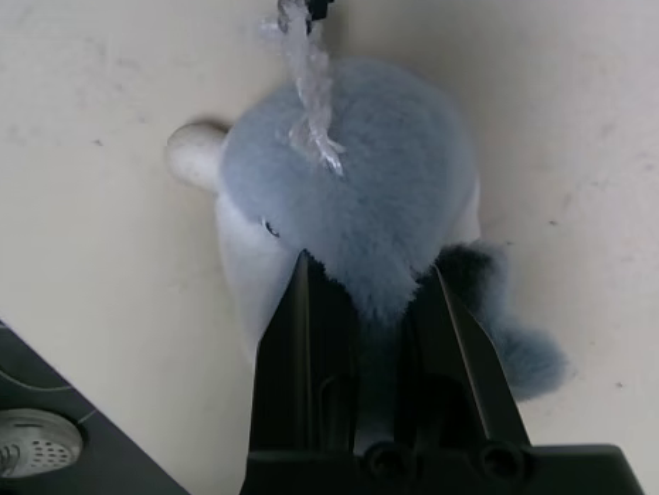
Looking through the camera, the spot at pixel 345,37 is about 6 inches away.
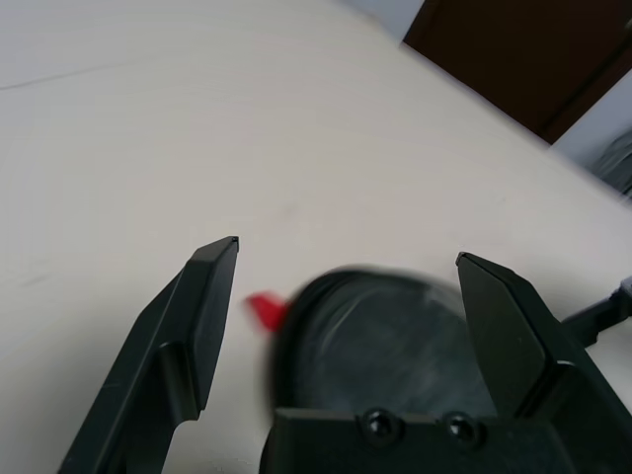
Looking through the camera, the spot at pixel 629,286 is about 10 inches away.
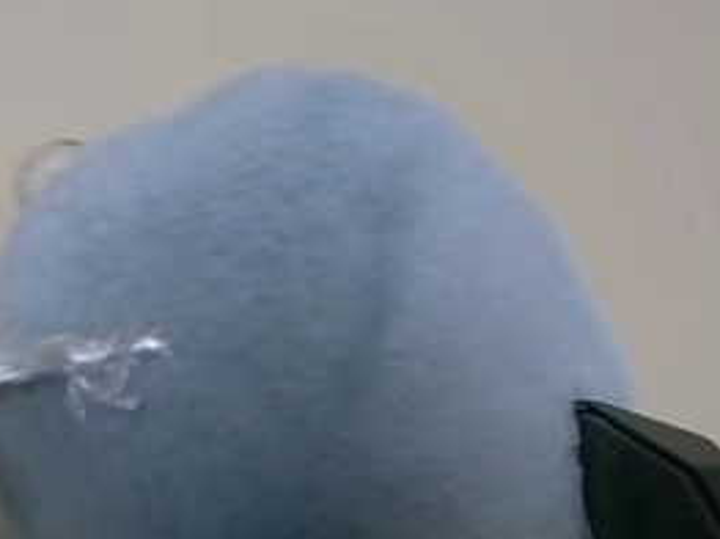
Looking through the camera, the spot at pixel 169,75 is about 8 inches away.
